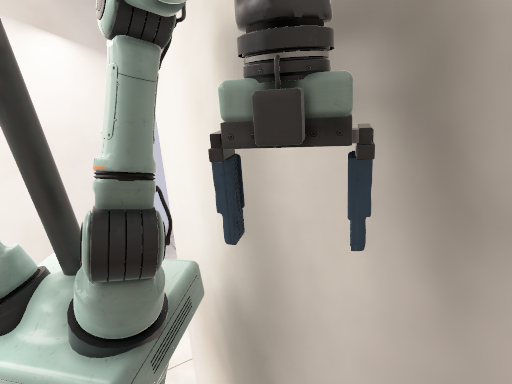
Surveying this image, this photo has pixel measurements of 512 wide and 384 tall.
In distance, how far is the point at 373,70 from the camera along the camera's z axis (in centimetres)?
30.2

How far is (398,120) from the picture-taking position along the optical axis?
0.954ft

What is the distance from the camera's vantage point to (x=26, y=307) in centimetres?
58.5

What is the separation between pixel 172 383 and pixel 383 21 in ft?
5.292

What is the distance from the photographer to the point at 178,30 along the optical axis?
69.4 cm

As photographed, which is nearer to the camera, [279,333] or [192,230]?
[279,333]

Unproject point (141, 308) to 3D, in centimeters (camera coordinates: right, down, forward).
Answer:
(-17.0, 17.3, 50.0)

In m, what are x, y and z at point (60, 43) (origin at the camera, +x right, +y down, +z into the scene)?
(-1.128, -0.857, 1.941)

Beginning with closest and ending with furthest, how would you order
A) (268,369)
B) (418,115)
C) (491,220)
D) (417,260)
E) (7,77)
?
(491,220), (418,115), (417,260), (7,77), (268,369)

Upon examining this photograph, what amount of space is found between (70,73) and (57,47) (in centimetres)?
14.8

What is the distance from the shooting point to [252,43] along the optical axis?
221 mm

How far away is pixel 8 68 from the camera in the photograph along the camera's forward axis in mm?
476

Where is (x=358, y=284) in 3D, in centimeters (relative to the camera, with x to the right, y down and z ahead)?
(11.5, 10.4, 37.7)

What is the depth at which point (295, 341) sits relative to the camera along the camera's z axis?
53.2cm

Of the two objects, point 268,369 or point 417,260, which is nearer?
point 417,260

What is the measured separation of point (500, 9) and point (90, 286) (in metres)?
0.535

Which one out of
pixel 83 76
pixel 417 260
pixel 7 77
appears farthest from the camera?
pixel 83 76

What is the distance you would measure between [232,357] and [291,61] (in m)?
0.786

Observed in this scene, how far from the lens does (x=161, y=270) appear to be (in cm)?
56.0

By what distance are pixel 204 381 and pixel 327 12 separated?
4.002 feet

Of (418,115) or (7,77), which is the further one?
(7,77)

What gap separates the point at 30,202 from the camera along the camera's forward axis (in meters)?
2.034

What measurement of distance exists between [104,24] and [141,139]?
0.487 ft
